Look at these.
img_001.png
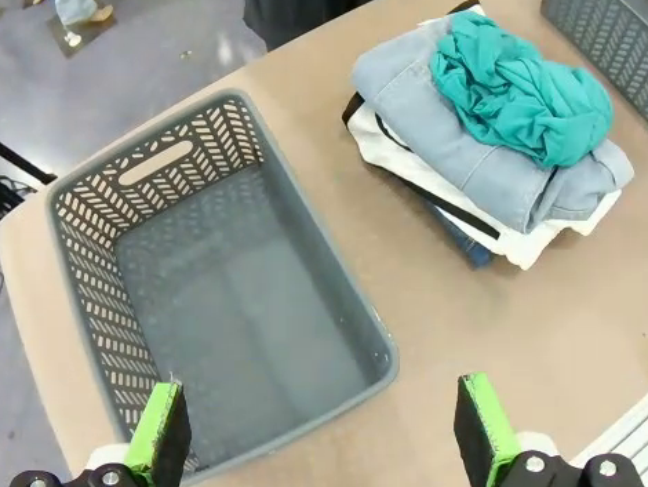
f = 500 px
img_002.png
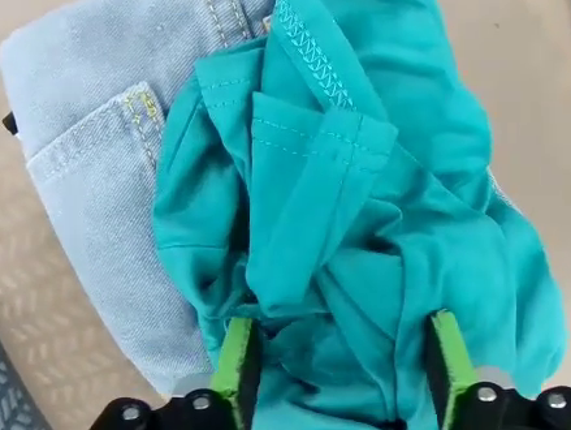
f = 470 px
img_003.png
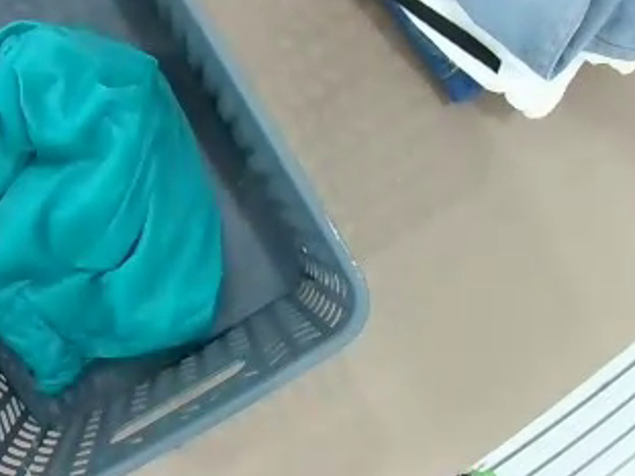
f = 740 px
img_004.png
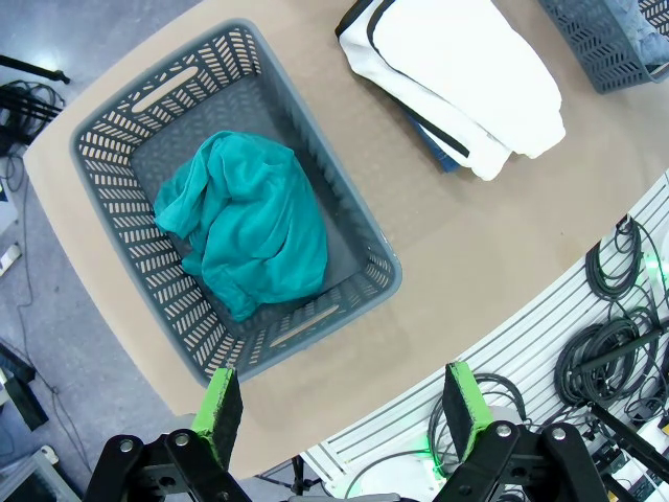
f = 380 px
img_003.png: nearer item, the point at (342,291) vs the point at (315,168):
The point at (342,291).
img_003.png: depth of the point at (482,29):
41.4 centimetres.
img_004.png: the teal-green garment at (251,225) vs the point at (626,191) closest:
The teal-green garment at (251,225).
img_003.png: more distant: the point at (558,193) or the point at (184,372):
The point at (558,193).
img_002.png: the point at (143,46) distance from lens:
15.2 centimetres.
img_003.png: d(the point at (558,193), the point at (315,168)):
16.8 centimetres.
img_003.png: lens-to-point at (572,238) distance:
49.1 centimetres.
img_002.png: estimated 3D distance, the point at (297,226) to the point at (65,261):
19.6 centimetres.
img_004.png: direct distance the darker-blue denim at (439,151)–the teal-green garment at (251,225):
23.3 centimetres.
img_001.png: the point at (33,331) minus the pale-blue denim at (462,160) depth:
8.4 centimetres.
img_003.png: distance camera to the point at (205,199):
41.2 centimetres.
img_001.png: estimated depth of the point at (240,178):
55.4 centimetres.
